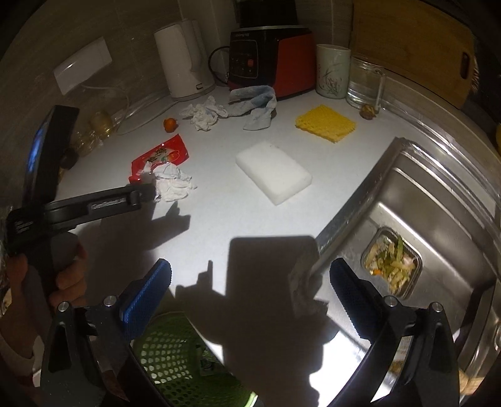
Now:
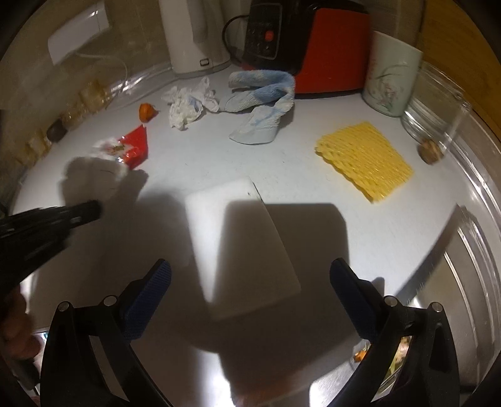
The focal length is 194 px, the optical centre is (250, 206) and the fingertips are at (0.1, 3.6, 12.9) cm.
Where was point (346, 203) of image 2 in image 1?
[319, 146]
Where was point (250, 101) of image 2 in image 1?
[249, 106]
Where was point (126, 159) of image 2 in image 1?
[171, 159]
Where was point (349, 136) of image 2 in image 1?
[313, 114]
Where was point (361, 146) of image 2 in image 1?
[322, 117]
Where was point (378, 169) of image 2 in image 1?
[334, 126]
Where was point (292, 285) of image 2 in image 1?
[307, 174]
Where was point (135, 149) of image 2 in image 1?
[176, 151]
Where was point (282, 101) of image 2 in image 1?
[270, 102]
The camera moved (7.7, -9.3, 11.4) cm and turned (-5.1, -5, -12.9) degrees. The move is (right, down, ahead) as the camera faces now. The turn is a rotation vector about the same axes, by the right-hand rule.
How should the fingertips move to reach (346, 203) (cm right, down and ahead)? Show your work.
Match in image 1: (319, 146)
Lens distortion: too large to triangulate
Depth by eye ≈ 16.2 cm
Right of the camera ≈ 8.8 cm
Down from the camera ≈ -0.3 cm
From the fingertips = (right, down, depth) - fingertips = (8.8, -0.3, 16.2) - (0.1, 3.6, 12.9) = (8.7, -3.9, 3.3) cm
Would closing now pinch that exact spot? no
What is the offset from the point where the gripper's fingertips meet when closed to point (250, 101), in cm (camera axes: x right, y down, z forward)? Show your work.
Match in image 1: (249, 106)
Lens distortion: too large to triangulate
Depth by eye ≈ 22.7 cm
Right of the camera ≈ 0.0 cm
Down from the camera ≈ -13.7 cm
From the fingertips = (right, down, depth) - fingertips = (0.0, -13.7, 22.7) - (0.1, 3.6, 12.9) = (-0.1, -17.3, 9.8) cm
Would closing now pinch that exact spot? no
